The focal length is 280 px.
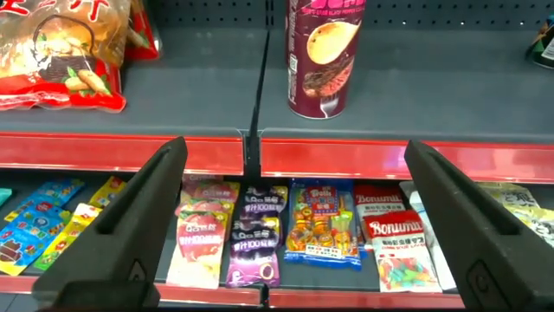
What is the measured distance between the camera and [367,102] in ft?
1.063

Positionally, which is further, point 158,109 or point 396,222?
point 396,222

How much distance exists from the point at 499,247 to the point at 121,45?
434 millimetres

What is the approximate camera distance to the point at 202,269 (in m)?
0.594

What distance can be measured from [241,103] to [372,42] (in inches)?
10.29

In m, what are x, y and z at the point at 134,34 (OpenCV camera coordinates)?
(-0.204, -0.183, 0.407)

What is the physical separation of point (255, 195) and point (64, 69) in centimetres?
47.9

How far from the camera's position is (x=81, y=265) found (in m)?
0.069

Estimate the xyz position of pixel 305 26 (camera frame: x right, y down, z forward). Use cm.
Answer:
(2.5, -11.6, 24.3)

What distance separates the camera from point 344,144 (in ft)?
0.911

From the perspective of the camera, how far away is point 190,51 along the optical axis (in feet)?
1.396

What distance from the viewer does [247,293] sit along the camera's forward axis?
0.576 m

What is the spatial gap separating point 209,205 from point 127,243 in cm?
61.9

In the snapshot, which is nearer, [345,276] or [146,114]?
[146,114]

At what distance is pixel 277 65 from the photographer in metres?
0.391

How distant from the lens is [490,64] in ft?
1.292

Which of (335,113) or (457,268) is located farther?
(335,113)
